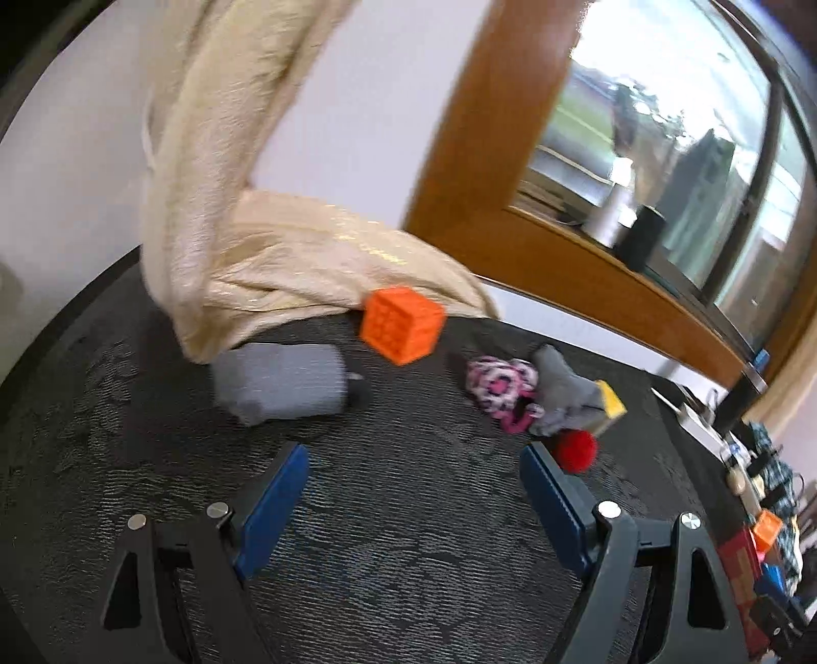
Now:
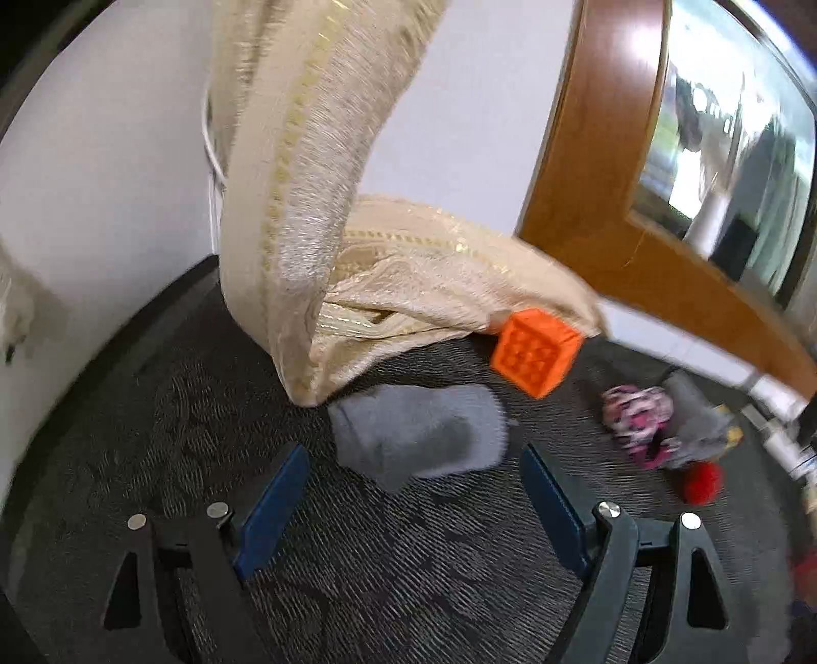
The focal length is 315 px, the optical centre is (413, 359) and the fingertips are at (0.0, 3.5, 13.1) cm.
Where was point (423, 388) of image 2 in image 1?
[278, 345]
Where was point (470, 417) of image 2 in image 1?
[309, 367]
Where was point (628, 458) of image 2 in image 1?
[491, 423]
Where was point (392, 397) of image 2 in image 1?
[255, 352]
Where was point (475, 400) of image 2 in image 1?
[317, 354]
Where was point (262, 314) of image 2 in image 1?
[164, 287]
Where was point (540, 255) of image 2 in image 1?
[419, 243]
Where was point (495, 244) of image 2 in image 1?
[374, 232]
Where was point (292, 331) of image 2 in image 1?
[183, 299]
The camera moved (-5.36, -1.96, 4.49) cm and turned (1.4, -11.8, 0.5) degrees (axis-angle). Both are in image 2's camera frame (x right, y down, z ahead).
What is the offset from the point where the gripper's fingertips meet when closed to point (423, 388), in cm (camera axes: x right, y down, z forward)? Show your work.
Match in image 1: (278, 345)
Lens distortion: too large to triangulate
Depth: about 17.4 cm
Right of the camera = (x - centre x) * depth / focal length = (423 - 413) * 17.4 / 315 = 0.6 cm
Down from the camera = (y - centre y) * depth / focal length = (388 - 359) * 17.4 / 315 = 1.6 cm
From the fingertips = (right, down, depth) - fingertips = (0.6, 1.6, 17.4) - (0.0, 3.5, 13.1) = (0.6, -1.9, 4.3) cm
Between the fingers? no
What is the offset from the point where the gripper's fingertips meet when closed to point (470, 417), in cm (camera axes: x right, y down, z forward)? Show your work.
Match in image 1: (309, 367)
Lens distortion: small
Corrected for the turn = (309, 367) rotated by (-1.4, 11.8, -0.5) degrees = (377, 375)
Shift in x = 377 - 470 = -93 px
Pixels from centre = 377 - 413 = -36 px
Depth = (focal length * move right - pixels from centre * move ahead) / shift = (315 * (-5.36) - (-36) * 4.49) / (-93) = (-1688.4 - (-161.64)) / (-93) = -1526.76 / (-93) = 16.4 cm
Right of the camera = (x - centre x) * depth / focal length = (470 - 413) * 16.4 / 315 = 3.0 cm
Down from the camera = (y - centre y) * depth / focal length = (417 - 359) * 16.4 / 315 = 3.0 cm
From the fingertips = (right, down, depth) - fingertips = (3.0, 3.0, 16.4) - (0.0, 3.5, 13.1) = (3.0, -0.5, 3.3) cm
Between the fingers? no
